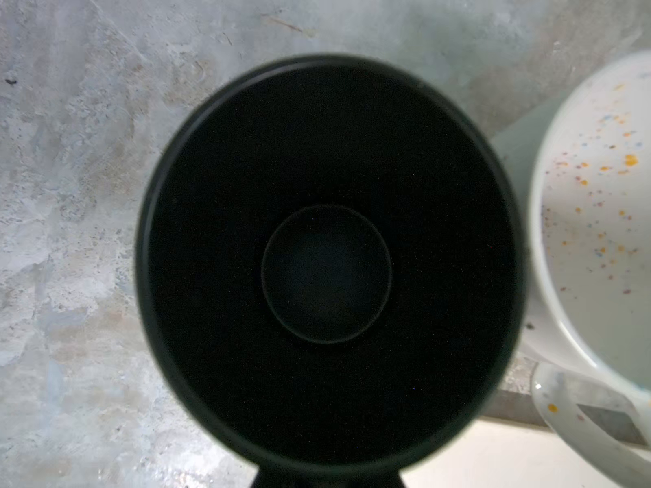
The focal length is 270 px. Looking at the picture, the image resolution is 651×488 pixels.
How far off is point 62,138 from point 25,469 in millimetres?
160

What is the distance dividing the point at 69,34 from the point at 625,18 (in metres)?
0.35

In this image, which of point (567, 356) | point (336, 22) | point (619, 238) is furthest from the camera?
point (336, 22)

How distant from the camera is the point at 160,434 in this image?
0.14 meters

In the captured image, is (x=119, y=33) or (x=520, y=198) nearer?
(x=520, y=198)

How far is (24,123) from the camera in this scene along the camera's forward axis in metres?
0.15

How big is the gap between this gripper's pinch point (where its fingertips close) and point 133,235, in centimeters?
13.0

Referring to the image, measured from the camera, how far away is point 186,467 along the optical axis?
14.1 cm

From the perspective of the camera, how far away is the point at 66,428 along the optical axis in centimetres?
13.8

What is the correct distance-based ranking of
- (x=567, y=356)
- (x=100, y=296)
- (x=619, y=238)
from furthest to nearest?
(x=100, y=296), (x=619, y=238), (x=567, y=356)

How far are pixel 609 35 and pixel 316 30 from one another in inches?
7.73

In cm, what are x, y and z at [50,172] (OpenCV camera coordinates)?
(-14.6, -3.6, 14.7)

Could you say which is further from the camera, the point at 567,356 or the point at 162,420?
the point at 162,420

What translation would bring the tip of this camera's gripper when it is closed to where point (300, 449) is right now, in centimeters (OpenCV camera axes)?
(-0.5, -1.2, -3.5)

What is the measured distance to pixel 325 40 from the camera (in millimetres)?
167

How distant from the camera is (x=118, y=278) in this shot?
0.15m

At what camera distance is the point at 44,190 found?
0.480ft

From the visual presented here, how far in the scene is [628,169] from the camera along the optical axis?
112 mm

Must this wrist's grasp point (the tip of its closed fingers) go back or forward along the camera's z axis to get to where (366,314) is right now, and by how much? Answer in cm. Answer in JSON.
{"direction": "forward", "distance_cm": 4.4}

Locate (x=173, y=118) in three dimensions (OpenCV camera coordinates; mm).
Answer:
(-85, -66, 155)

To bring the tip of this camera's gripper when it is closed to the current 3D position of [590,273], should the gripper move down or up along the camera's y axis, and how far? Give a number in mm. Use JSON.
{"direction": "up", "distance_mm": 40}

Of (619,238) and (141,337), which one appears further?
(141,337)

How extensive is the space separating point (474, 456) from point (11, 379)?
249 millimetres

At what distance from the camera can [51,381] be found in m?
0.14

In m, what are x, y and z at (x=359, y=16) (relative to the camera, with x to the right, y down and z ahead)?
(0.021, -0.129, 0.170)

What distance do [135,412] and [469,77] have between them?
263mm

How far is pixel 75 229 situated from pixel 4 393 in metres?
0.08
